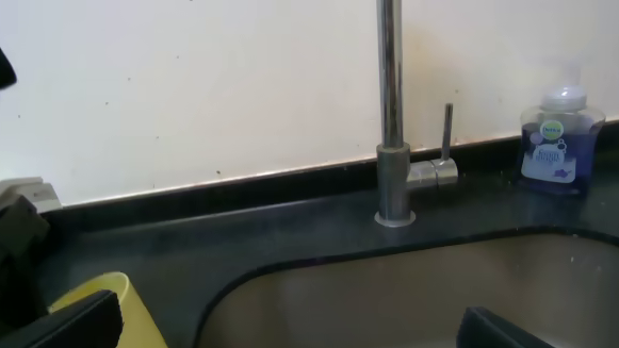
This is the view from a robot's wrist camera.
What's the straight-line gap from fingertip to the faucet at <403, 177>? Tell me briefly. My estimate: 12.9 inches.
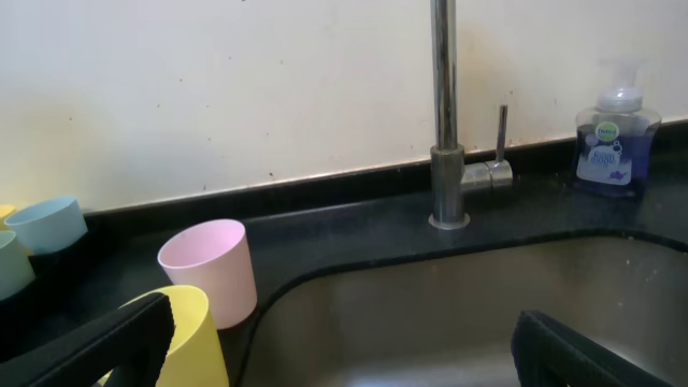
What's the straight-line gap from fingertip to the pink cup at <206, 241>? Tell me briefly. My estimate: 11.2 inches.
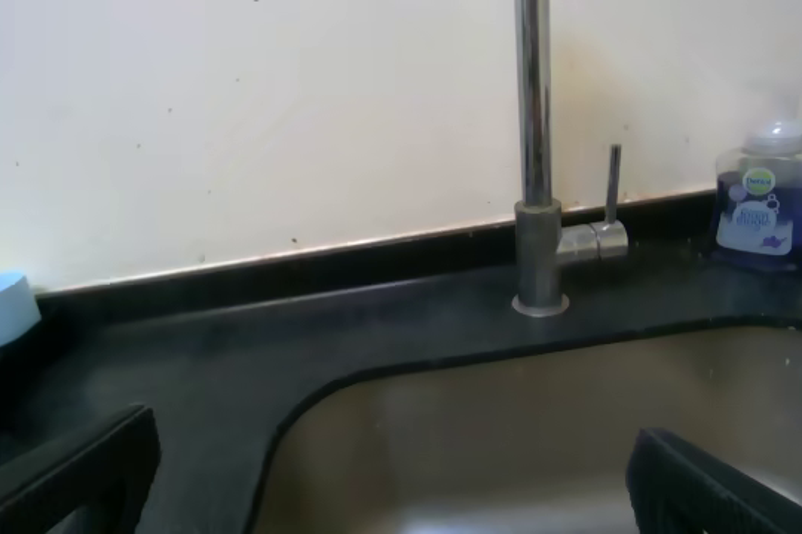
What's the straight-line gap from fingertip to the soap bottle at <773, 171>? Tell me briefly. My estimate: 17.5 inches.
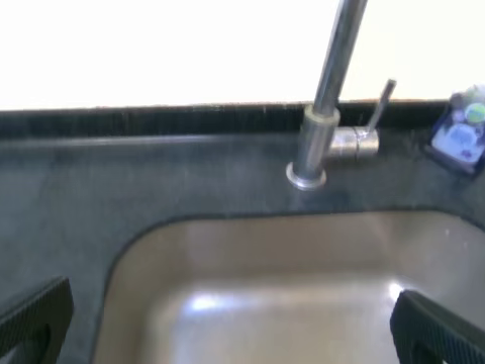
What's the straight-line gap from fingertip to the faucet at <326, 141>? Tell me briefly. My estimate: 11.4 inches.
